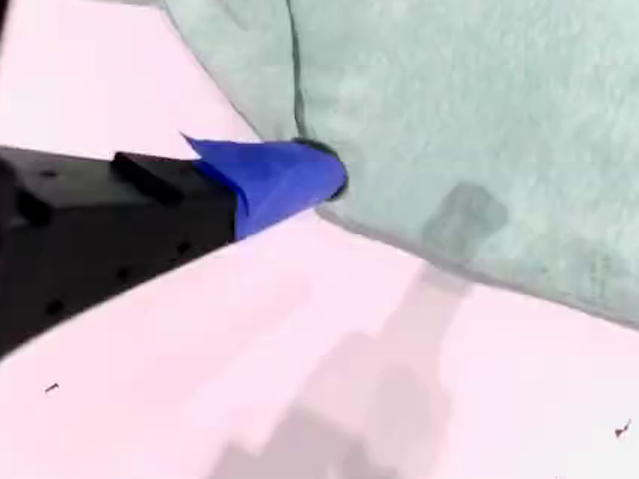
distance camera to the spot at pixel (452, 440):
13 centimeters
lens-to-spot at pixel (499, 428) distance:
13 centimeters
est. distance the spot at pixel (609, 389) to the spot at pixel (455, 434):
3 centimeters
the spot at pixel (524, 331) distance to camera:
13 centimeters
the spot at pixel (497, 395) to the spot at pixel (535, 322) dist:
2 centimeters
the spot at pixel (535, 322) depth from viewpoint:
13 centimeters
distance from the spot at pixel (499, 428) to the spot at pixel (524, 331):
2 centimeters
